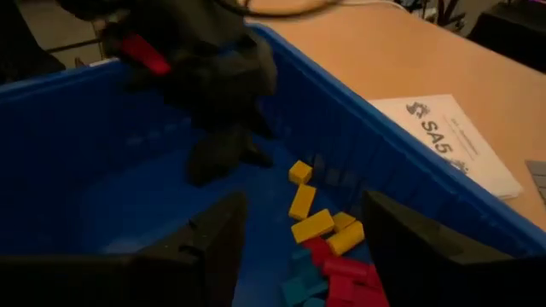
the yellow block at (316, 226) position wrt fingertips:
right by 2 inches, down by 8 inches, forward by 11 inches
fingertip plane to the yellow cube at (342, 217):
11 inches
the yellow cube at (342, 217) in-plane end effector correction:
right by 4 inches, down by 8 inches
